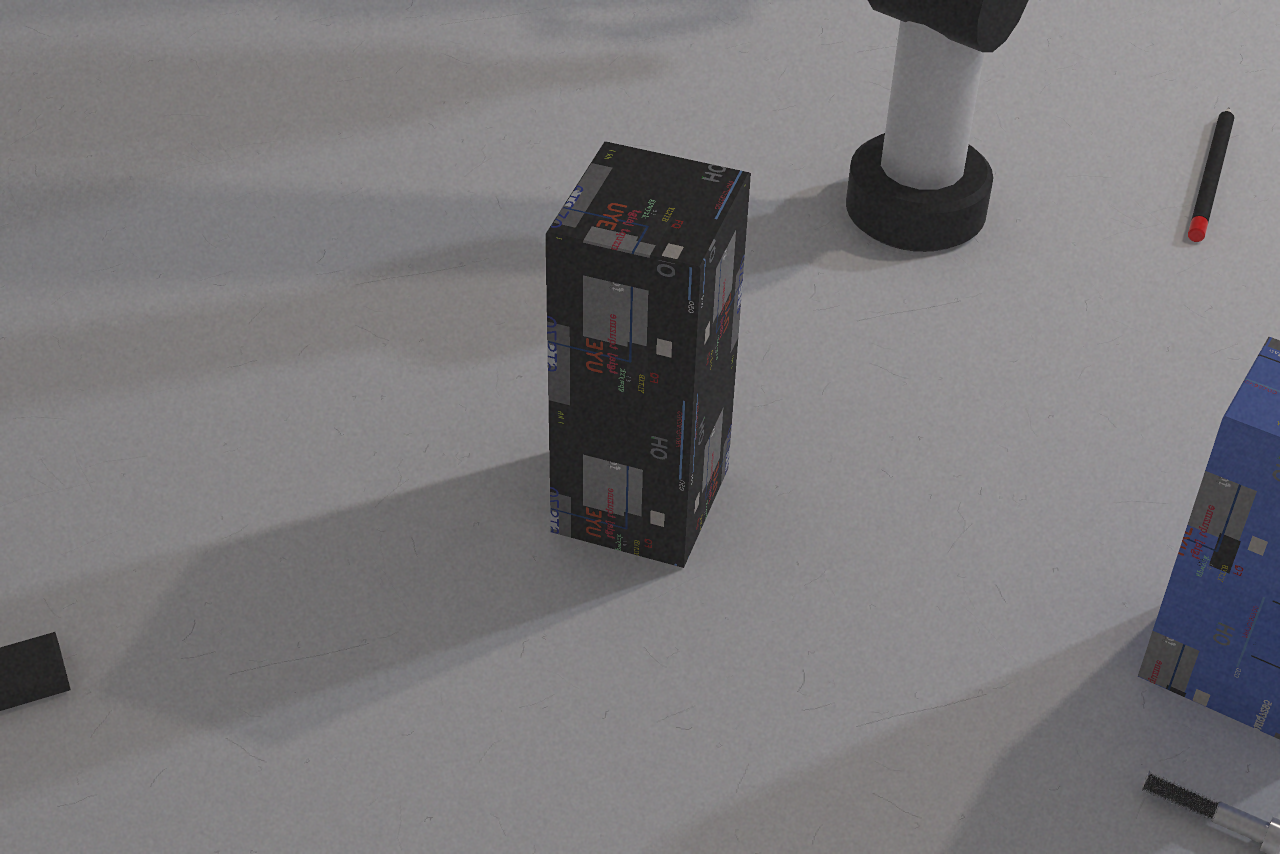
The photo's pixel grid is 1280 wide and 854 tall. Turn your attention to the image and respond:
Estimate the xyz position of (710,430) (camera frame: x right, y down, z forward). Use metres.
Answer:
(0.034, 0.002, 0.864)

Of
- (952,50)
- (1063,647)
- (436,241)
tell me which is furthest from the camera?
(436,241)

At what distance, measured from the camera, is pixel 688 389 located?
0.805 m

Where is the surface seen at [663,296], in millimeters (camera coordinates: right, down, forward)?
(10, -56, 775)

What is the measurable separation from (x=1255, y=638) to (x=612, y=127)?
0.548m

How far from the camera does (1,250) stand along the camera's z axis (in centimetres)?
105.6

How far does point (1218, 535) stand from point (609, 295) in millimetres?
277

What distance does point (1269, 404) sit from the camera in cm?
73.4

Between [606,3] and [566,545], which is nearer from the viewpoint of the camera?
[566,545]

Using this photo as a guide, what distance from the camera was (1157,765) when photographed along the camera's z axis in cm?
80.5

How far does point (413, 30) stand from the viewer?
124.2 centimetres

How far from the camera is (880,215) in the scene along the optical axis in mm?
1062

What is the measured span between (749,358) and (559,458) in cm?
17.7

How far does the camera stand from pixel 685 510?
85.7cm

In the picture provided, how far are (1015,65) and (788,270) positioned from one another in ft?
0.925

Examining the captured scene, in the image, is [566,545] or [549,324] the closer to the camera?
[549,324]

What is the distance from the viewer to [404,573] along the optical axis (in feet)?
2.883
